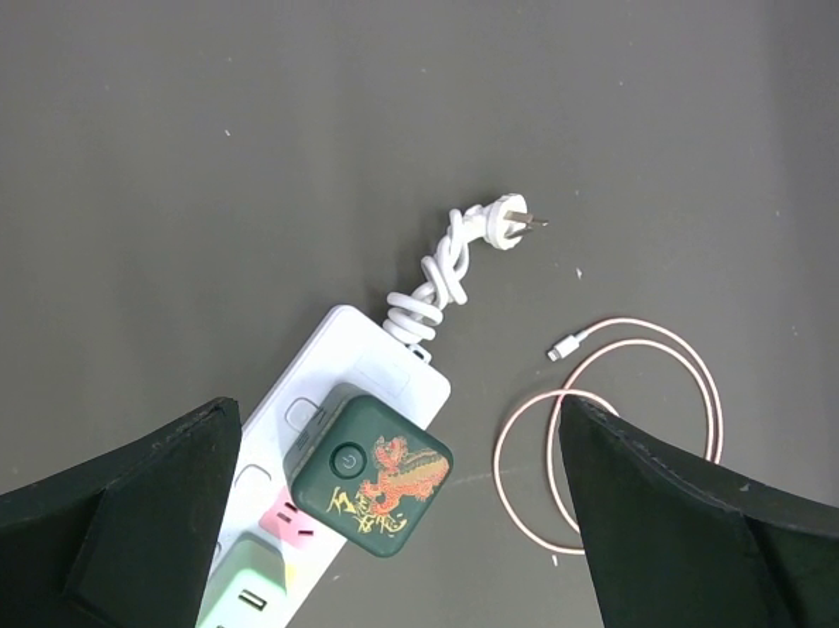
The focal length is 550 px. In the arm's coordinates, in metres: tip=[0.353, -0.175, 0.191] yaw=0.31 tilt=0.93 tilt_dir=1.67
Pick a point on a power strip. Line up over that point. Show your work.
Power strip: pixel (348, 352)
Spot straight below the gripper: (333, 387)
Gap right in the image ≈ 0.010 m
Gap up in the image ≈ 0.018 m
Image right, in the arm's axes = (cos(yaw), sin(yaw)) = (cos(0.31), sin(0.31)) = (0.952, 0.305)
Image up, in the arm's axes = (-sin(yaw), cos(yaw)) = (-0.305, 0.952)
Move = gap right · image right + gap up · image up = 0.010 · (0.952, 0.305) + 0.018 · (-0.305, 0.952) = (0.004, 0.020) m
Goal = tip + move = (0.353, -0.175) + (0.004, 0.020) = (0.357, -0.155) m
Length of the move = √(0.004² + 0.020²) = 0.02040 m
Lined up to begin with (within 0.02 m)? 0.02040 ≥ 0.02, so no
